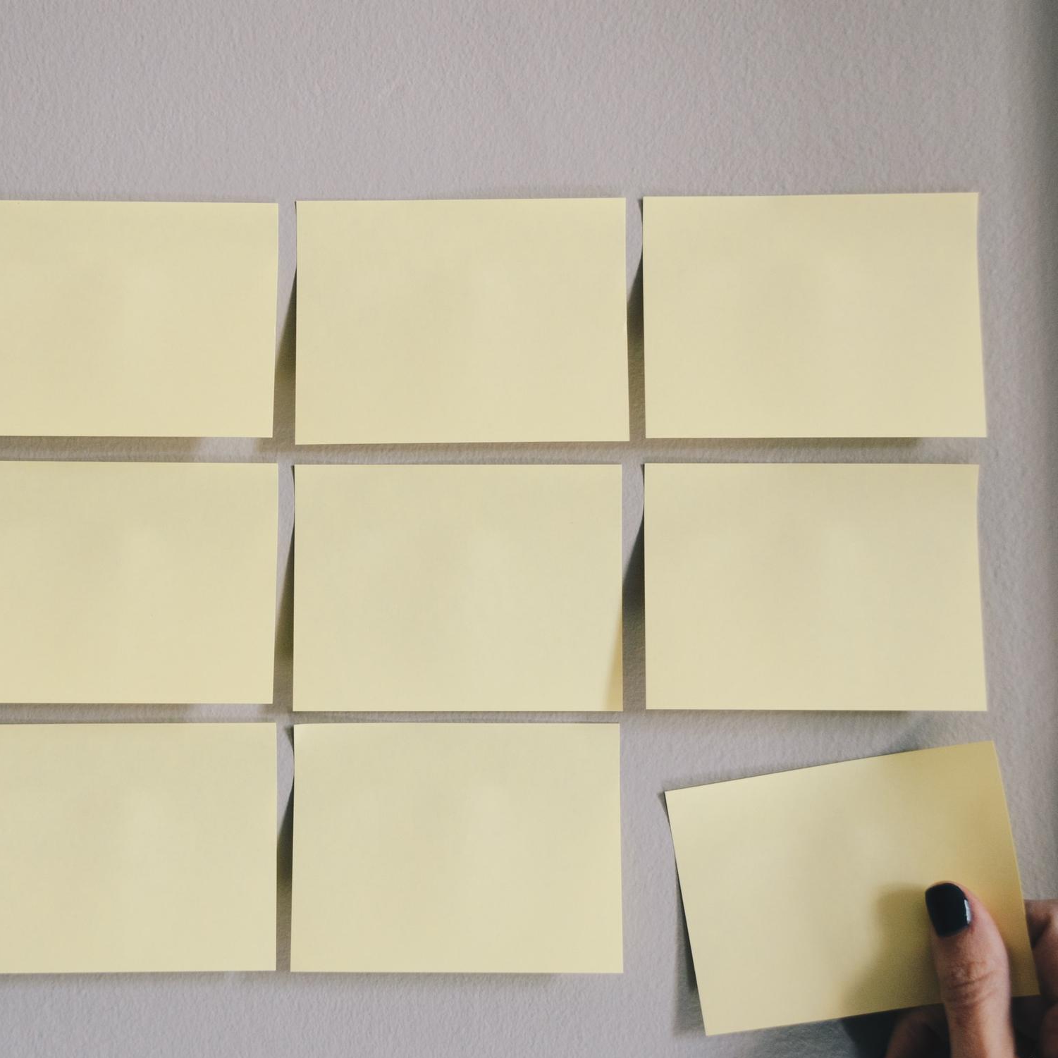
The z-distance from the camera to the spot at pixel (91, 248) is 14.9 inches.
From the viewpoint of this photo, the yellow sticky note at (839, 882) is 14.8 inches away.
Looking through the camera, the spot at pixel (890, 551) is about 14.7 inches away.
